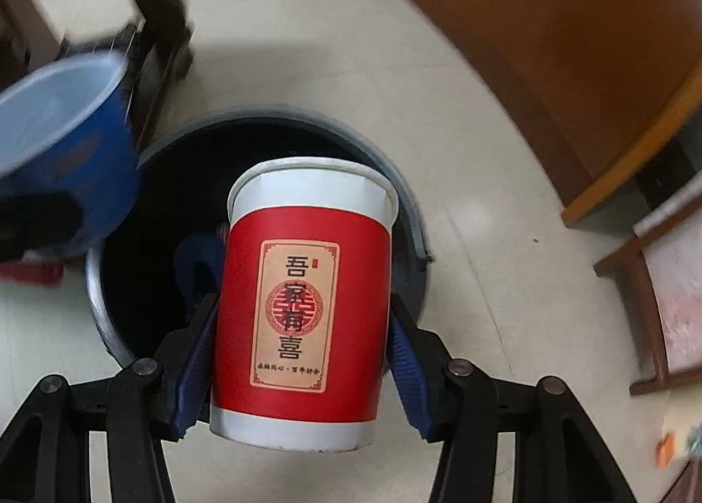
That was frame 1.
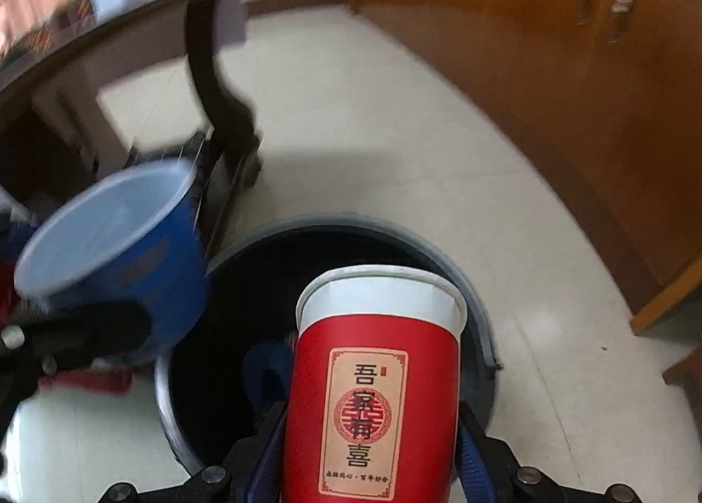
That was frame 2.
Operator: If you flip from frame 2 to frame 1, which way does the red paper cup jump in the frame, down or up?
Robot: up
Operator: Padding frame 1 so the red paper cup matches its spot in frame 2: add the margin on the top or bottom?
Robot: top
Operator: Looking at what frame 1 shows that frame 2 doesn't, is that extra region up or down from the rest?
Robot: down
